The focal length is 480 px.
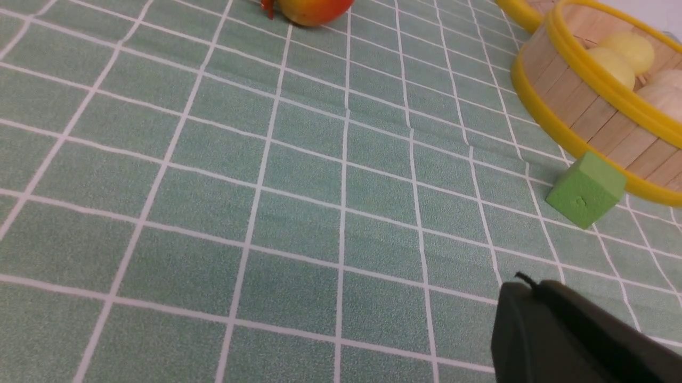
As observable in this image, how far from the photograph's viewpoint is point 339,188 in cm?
27.0

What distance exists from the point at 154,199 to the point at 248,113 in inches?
3.41

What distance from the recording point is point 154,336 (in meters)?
0.18

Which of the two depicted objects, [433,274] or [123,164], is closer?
[123,164]

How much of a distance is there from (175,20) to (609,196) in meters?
0.31

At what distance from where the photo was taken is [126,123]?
0.24 m

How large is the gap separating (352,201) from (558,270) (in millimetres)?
136

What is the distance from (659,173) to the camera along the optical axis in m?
0.38

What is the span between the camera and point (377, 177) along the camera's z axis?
28.9cm

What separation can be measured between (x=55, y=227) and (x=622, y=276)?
32.3 centimetres

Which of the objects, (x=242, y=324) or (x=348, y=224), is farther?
(x=348, y=224)

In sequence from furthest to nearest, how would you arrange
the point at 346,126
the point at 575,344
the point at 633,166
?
the point at 633,166 > the point at 346,126 > the point at 575,344

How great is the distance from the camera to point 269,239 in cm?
22.8

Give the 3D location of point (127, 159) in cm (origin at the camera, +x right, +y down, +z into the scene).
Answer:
(-10.3, -1.8, 22.8)

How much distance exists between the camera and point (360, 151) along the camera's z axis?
0.30 m

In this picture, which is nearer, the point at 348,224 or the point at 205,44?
the point at 348,224

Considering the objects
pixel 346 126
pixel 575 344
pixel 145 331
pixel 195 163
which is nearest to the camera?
pixel 575 344

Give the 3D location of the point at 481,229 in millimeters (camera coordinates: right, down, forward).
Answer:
(84, 20, 293)

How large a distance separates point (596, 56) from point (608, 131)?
73 mm

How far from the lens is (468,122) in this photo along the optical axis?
1.229 feet

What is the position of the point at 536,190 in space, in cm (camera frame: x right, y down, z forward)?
(13.7, -0.5, 34.5)

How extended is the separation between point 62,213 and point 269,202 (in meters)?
0.09

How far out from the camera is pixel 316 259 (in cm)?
23.1
